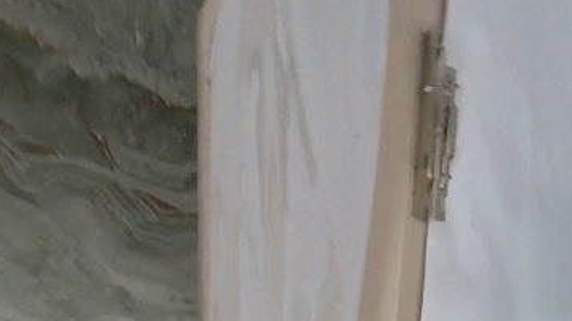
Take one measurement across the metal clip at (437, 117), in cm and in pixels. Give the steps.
Actual size ~ 9.3 cm
Opposite edges: (430, 221), (442, 46)
Apparent size = sqrt((442 - 430)**2 + (221 - 46)**2) = 175 px
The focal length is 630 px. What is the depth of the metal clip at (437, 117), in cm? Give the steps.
Depth = focal length * actual size / apparent size = 630 * 9.3 / 175 = 33.5 cm
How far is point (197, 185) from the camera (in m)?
0.245
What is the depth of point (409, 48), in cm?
31.7
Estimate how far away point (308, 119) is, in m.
0.272
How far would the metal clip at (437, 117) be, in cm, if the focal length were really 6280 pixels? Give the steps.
Depth = focal length * actual size / apparent size = 6280 * 9.3 / 175 = 333.7 cm
